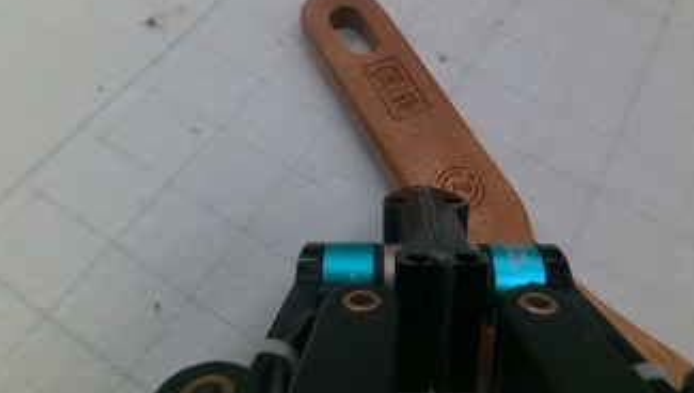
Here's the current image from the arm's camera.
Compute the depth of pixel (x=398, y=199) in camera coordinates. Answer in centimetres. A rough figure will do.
Estimated at 9 cm.

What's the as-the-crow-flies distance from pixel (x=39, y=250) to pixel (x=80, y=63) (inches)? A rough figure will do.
Best guess: 2 in.

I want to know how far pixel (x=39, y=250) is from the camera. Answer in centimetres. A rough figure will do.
Approximately 11 cm.

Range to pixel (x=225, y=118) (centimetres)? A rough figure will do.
13 cm, roughly.

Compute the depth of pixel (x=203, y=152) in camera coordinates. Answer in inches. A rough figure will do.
About 5 in from the camera.

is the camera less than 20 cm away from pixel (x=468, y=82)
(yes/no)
Yes.

